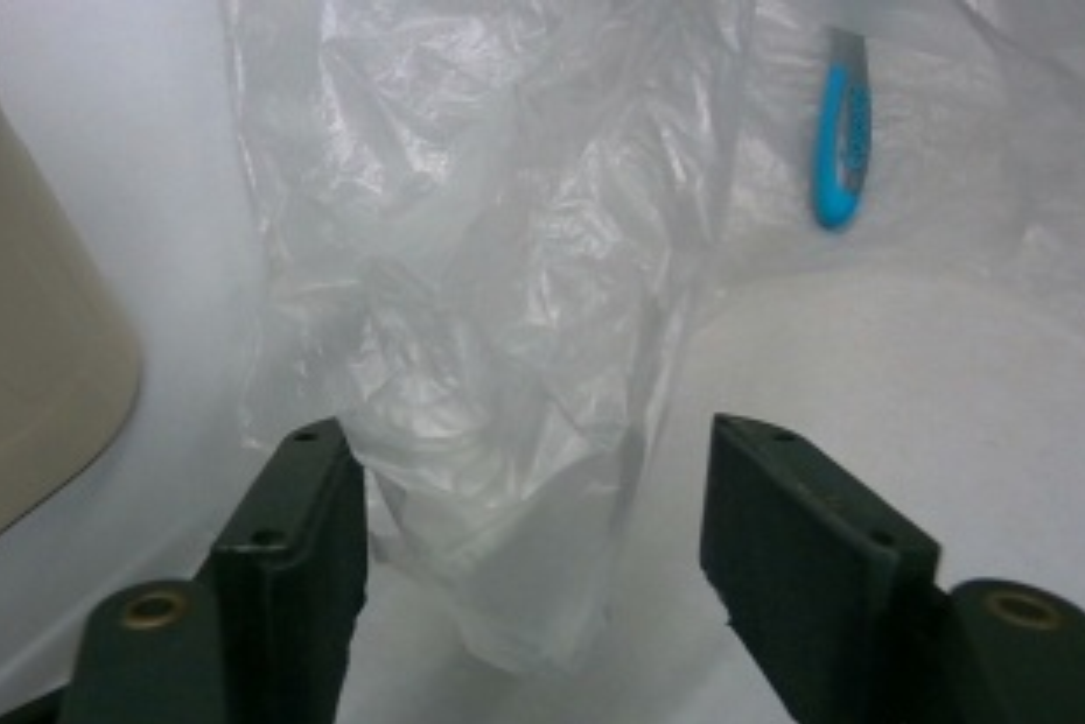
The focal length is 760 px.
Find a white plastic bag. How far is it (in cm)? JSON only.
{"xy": [488, 138], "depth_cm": 19.4}
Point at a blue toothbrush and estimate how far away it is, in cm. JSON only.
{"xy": [845, 131], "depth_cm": 19.2}
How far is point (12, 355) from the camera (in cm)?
12.5
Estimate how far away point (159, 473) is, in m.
0.159
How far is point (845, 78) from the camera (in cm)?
20.3
